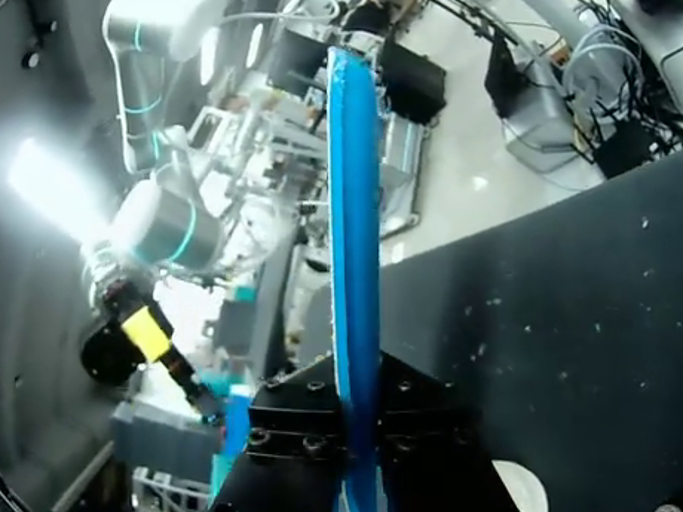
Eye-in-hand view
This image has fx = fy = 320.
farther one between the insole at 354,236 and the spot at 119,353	spot at 119,353
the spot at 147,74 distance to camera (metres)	0.378
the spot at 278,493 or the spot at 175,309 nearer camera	spot at 278,493
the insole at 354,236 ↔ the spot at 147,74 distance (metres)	0.530
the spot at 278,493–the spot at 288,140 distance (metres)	2.217
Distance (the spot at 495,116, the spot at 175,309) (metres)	4.370
